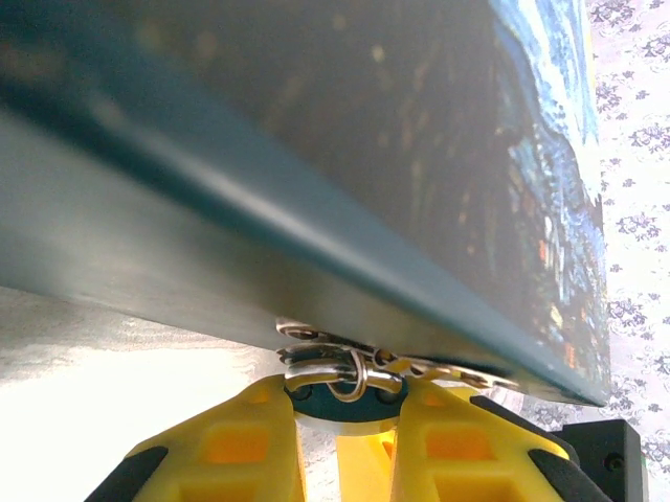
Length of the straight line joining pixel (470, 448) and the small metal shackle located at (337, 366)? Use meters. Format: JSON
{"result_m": 0.028}

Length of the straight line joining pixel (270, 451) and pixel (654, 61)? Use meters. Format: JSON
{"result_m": 0.664}

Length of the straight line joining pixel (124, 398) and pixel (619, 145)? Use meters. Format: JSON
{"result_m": 0.615}

